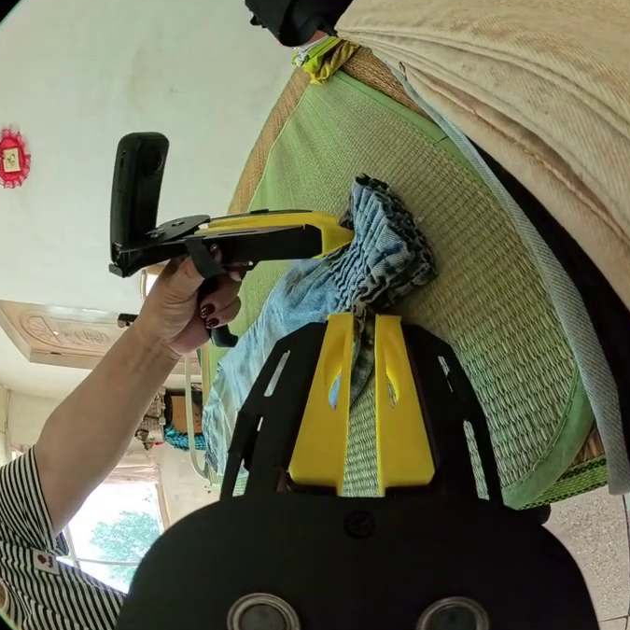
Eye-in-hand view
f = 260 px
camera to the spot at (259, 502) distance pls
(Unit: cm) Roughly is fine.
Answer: 5
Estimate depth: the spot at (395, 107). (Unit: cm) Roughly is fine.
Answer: 25
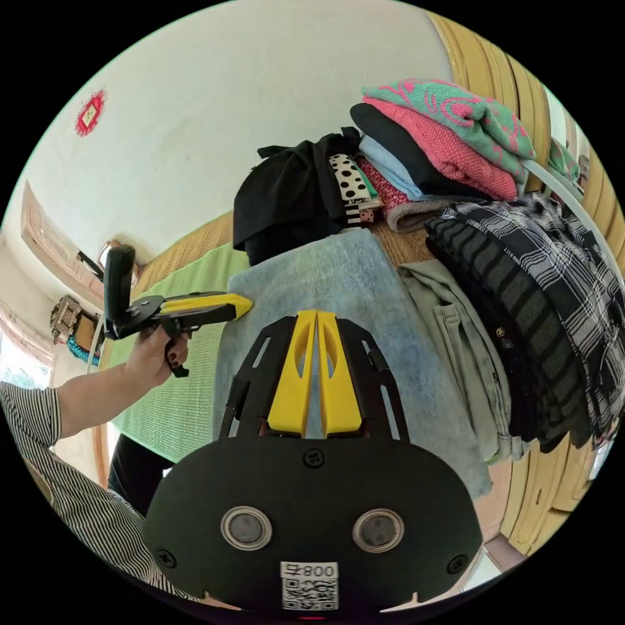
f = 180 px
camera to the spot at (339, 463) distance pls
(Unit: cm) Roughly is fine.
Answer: 4
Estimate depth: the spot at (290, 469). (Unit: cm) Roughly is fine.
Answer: 4
